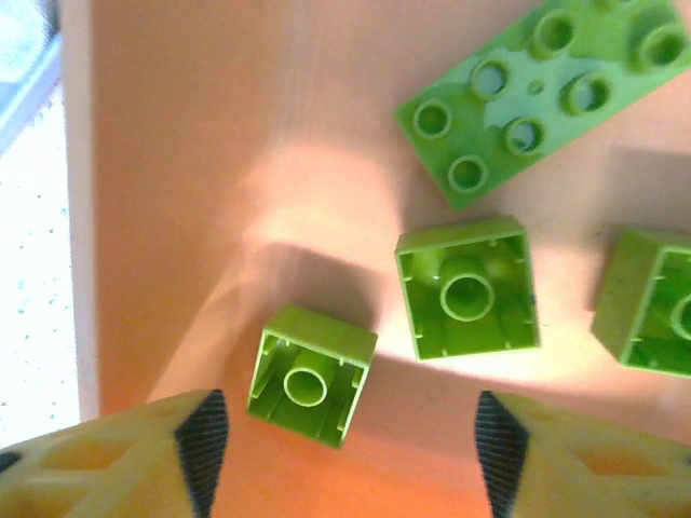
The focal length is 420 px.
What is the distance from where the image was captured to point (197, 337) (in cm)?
11.5

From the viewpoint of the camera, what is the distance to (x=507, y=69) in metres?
0.100

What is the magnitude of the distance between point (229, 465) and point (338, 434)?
0.033 metres

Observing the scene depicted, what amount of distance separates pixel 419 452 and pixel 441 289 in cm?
6.9

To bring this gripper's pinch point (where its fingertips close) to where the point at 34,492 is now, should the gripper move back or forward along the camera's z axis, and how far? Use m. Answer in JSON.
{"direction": "back", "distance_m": 0.036}

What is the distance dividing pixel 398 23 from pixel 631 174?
0.243ft

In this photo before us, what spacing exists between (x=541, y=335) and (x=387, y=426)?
0.061m

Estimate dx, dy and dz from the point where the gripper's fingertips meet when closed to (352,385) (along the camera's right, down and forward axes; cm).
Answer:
(0.1, 0.4, 3.4)

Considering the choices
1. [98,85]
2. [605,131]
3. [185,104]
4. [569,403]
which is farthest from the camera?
[569,403]

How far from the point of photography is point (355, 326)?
0.449 ft

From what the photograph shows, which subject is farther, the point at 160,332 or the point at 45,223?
the point at 45,223

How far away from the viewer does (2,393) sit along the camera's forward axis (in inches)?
7.05

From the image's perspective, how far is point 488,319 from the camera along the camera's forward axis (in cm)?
11.5

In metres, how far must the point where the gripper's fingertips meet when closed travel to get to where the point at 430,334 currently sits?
0.034

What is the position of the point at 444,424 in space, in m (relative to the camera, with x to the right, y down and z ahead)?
(0.034, 0.057, 0.142)

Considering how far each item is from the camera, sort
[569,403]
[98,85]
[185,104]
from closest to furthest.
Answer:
[98,85], [185,104], [569,403]

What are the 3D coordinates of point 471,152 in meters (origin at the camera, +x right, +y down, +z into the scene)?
(0.032, -0.027, 0.107)

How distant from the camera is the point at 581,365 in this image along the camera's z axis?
12.8 cm

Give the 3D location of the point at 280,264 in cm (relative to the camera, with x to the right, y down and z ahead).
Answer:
(-2.1, 0.2, 13.6)

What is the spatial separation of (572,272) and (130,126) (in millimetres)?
117

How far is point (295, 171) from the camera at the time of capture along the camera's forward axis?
0.127 m

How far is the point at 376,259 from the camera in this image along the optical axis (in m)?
0.130

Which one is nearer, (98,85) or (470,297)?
(98,85)

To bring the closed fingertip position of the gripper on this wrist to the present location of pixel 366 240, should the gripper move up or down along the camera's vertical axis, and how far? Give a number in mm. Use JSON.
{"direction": "up", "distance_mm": 40}

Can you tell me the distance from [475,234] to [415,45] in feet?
0.174

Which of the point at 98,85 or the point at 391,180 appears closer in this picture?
the point at 98,85

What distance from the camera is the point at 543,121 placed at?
0.101m
